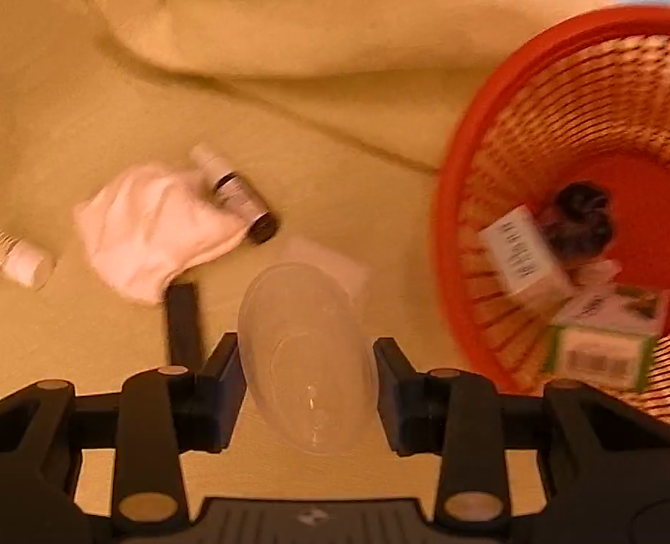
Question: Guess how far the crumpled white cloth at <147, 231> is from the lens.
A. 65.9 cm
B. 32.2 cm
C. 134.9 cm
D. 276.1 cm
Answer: B.

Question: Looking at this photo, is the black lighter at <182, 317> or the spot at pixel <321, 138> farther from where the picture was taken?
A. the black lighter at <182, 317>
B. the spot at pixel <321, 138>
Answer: B.

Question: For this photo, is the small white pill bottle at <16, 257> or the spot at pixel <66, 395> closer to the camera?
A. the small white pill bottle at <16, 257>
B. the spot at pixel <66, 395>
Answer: B.

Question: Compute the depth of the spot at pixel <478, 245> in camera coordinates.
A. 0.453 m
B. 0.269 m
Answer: B.

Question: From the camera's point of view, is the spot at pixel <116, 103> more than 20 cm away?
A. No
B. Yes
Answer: B.

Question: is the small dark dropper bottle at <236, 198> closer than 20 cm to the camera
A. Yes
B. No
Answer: B.

